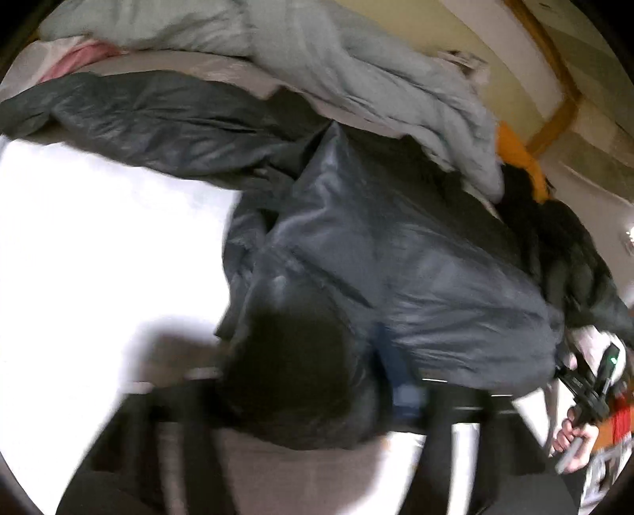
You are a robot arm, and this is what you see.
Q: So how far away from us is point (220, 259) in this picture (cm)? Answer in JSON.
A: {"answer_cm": 13.0}
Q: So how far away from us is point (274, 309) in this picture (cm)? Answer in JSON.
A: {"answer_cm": 10.6}
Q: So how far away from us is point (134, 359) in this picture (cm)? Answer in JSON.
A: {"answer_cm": 8.1}
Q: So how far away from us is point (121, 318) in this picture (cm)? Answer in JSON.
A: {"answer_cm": 8.6}
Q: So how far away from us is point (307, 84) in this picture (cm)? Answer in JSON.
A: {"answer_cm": 38.7}
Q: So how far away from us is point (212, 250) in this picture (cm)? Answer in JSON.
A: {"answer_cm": 13.1}
